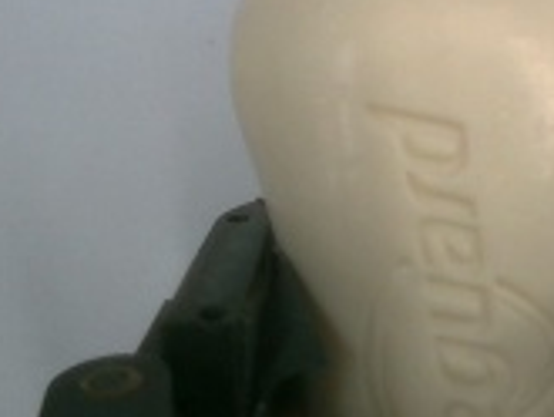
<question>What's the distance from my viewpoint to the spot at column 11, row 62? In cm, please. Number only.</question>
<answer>17.2</answer>
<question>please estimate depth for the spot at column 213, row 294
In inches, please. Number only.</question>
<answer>3.1</answer>
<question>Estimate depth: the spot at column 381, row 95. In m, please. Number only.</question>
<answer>0.075</answer>
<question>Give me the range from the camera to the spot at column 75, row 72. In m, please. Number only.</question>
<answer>0.172</answer>
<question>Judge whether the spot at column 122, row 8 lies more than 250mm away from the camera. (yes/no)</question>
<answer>no</answer>
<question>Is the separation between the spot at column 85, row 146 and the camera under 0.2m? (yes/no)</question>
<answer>yes</answer>
